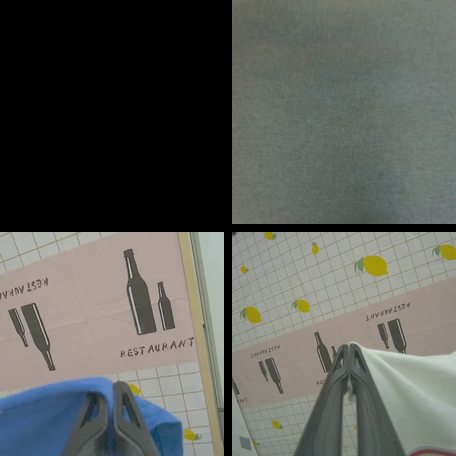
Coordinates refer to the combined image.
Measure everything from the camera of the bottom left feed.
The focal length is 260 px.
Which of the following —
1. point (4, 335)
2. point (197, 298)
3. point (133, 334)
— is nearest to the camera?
point (197, 298)

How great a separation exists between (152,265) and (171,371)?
241 millimetres

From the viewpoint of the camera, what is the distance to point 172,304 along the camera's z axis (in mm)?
576

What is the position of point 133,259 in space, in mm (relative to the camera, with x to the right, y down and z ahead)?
(45, -179, 567)

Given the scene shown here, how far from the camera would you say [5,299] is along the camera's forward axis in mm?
666

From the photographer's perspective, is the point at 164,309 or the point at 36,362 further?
the point at 36,362

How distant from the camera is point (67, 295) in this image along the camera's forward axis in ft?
2.049

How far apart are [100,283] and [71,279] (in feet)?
0.224

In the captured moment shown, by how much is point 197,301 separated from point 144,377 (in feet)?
0.705

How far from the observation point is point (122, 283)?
1.929 ft

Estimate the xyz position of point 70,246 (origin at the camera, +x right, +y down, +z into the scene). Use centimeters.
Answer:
(-9.2, -21.4, 58.8)

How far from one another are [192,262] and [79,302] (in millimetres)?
261

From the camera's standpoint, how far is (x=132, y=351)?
62.9cm

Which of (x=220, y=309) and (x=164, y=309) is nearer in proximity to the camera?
(x=164, y=309)

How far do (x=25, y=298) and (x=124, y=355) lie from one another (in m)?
0.285

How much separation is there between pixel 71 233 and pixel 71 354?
28.4cm

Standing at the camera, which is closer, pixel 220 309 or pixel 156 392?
pixel 156 392

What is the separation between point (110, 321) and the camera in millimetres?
620

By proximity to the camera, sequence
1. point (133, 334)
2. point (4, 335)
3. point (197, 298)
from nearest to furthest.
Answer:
point (197, 298) < point (133, 334) < point (4, 335)

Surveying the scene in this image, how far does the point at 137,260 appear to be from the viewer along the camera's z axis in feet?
1.856

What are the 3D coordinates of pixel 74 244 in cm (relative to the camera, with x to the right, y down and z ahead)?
(-8.2, -21.7, 58.4)

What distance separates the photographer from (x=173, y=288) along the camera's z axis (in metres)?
0.565

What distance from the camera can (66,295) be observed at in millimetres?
625
